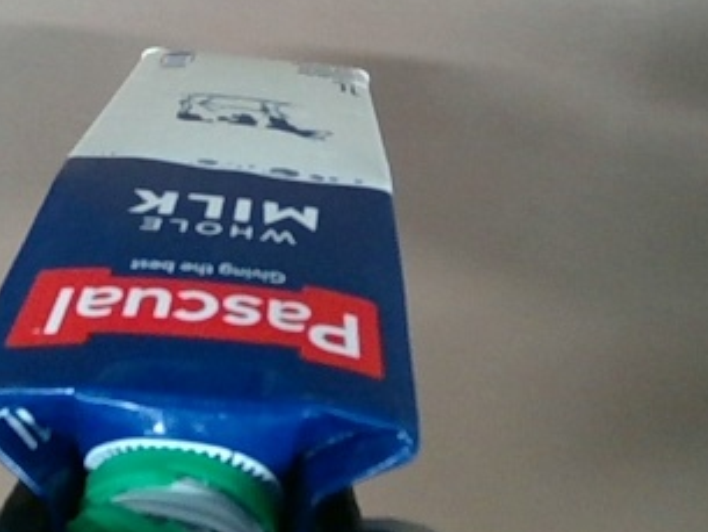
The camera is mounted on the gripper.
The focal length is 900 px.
<question>Can you tell me whether pixel (35,231) or pixel (414,468) is closer to the camera?</question>
<answer>Pixel (35,231).</answer>
<question>What is the distance between the milk near (217,284) and pixel (73,124), measured point to point in m?</question>
<answer>0.322 meters.</answer>
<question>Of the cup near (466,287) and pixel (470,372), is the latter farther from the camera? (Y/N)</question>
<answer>Cup not found.</answer>
<question>Are the camera and pixel (103,96) more than 0.18 meters apart? (Y/N)</question>
<answer>Y.</answer>
